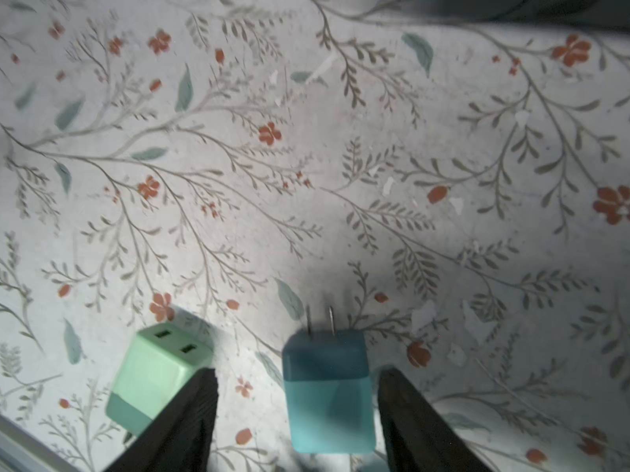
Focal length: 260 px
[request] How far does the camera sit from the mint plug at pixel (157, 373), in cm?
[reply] 13.7 cm.
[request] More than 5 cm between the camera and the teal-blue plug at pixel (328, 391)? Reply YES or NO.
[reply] YES.
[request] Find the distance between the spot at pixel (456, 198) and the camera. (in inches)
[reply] 5.8 in.
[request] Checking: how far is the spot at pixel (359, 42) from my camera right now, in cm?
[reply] 15.9 cm.
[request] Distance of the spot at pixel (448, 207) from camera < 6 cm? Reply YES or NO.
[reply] NO.
